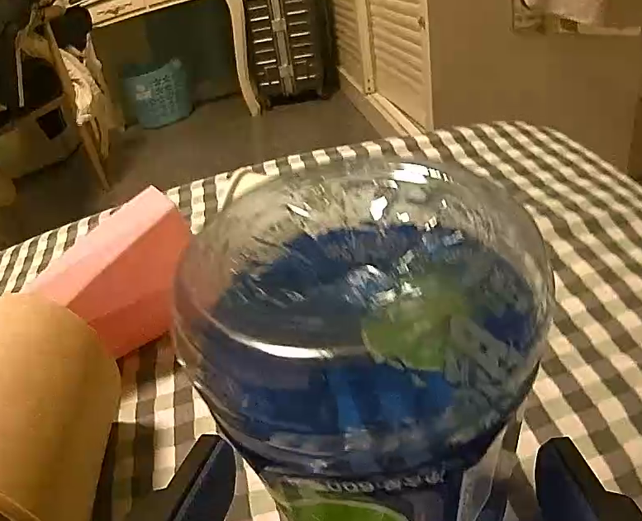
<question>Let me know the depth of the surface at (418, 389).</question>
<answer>The distance between the lens and the surface at (418, 389) is 0.070 m.</answer>
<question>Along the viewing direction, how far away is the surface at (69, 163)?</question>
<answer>The range from the camera to the surface at (69, 163) is 2.126 m.</answer>
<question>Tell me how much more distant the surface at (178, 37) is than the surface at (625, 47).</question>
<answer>The front-to-back separation from the surface at (625, 47) back to the surface at (178, 37) is 1.164 m.</answer>
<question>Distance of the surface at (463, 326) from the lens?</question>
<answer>The depth at the surface at (463, 326) is 0.074 m.</answer>
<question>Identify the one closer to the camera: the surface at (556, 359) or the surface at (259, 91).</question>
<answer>Of the surface at (556, 359) and the surface at (259, 91), the camera is closer to the surface at (556, 359).</answer>
